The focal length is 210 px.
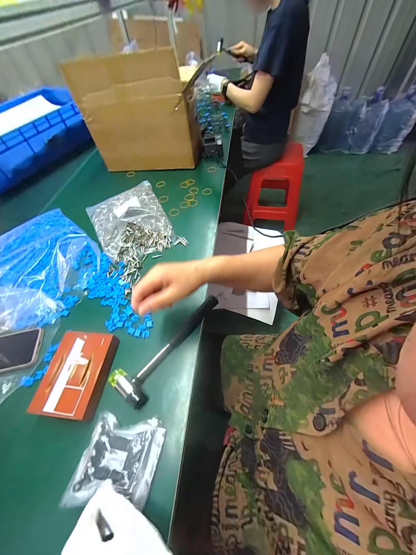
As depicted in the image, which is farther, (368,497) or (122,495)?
(122,495)

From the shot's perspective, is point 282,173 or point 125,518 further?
point 282,173

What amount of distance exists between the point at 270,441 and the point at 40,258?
2.129 ft

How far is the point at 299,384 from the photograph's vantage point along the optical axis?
26.5 centimetres

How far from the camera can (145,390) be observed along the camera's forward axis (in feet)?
1.23

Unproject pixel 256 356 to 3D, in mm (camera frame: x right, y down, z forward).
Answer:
(116, 187, 506)

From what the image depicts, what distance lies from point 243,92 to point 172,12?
0.88m

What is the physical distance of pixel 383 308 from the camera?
0.20m

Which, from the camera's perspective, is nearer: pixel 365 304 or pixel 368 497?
pixel 368 497

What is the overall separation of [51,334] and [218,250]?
820 millimetres

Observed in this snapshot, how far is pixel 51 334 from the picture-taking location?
1.490 ft

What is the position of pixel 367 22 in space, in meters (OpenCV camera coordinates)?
(1.134, -1.811, 1.507)

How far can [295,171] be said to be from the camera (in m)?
1.29

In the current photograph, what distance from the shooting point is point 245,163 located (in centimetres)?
124.0

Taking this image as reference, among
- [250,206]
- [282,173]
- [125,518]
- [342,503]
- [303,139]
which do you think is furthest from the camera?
[303,139]

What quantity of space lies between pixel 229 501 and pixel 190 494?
0.538ft

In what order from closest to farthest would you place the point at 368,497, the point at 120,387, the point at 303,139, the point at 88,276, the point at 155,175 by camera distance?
the point at 368,497 < the point at 120,387 < the point at 88,276 < the point at 155,175 < the point at 303,139

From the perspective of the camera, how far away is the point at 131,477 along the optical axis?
294 millimetres

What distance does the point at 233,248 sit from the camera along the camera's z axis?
3.731 feet

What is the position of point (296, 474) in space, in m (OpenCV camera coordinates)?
(0.103, 0.228, 0.246)

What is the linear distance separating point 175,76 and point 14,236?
0.62 meters

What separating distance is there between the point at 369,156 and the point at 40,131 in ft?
8.97

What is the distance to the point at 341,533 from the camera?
18.4 cm
